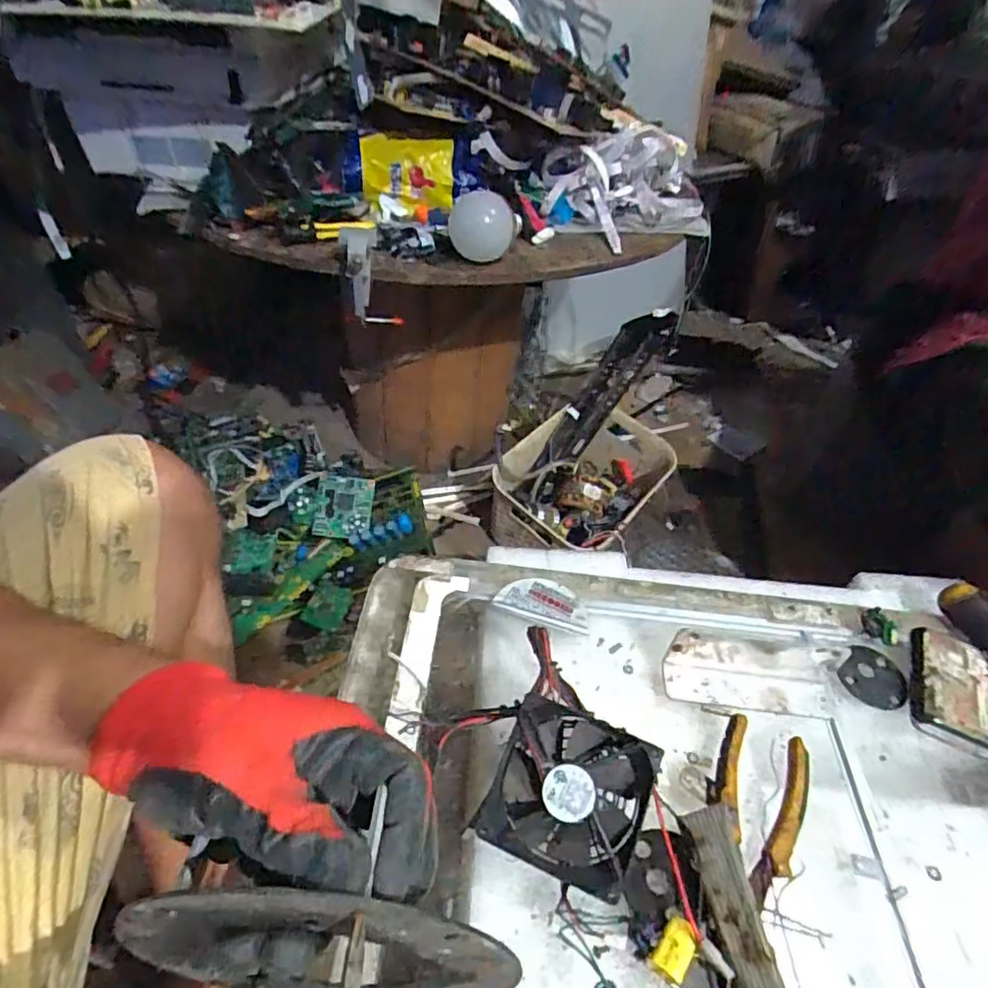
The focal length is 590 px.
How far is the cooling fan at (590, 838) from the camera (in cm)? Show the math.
Endpoints: (604, 721), (541, 871)
Real size ≈ 10.3 cm
Apparent size = √((604 - 541)² + (871 - 721)²) = 163 px
Depth = focal length · real size / apparent size = 590 · 10.3 / 163 = 37.3 cm
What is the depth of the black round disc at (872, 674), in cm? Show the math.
Endpoints: (842, 661), (907, 700)
Real size ≈ 6.3 cm
Apparent size = √((907 - 842)² + (700 - 661)²) = 76 px
Depth = focal length · real size / apparent size = 590 · 6.3 / 76 = 48.9 cm
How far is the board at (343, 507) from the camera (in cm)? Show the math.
Endpoints: (348, 475), (339, 539)
Real size ≈ 9.7 cm
Apparent size = √((348 - 339)² + (539 - 475)²) = 65 px
Depth = focal length · real size / apparent size = 590 · 9.7 / 65 = 88.0 cm
